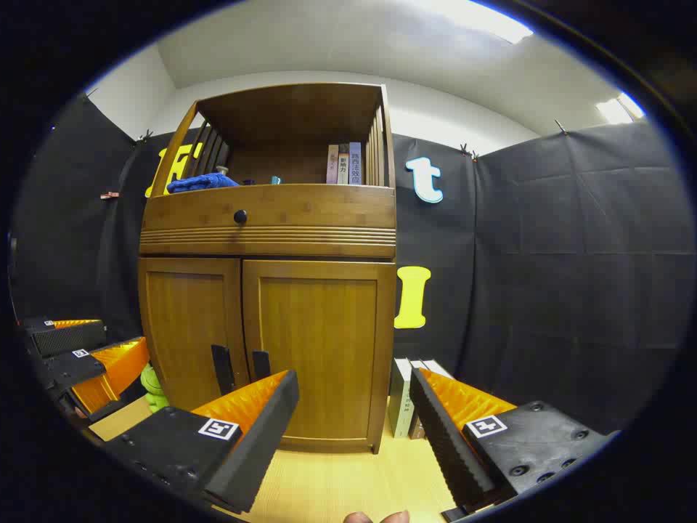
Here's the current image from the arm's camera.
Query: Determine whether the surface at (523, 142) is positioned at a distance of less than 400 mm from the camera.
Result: no
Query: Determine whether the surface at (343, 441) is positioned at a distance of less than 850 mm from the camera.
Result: yes
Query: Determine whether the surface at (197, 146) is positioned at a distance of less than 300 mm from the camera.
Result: no
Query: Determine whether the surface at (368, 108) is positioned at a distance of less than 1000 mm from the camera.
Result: yes
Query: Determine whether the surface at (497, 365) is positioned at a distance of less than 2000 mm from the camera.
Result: yes
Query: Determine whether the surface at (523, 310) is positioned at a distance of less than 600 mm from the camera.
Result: no
